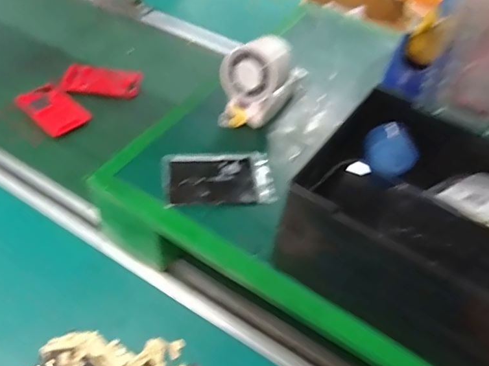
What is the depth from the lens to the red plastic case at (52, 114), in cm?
70.0
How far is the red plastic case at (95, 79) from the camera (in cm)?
75.8
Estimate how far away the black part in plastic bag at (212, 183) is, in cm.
48.3
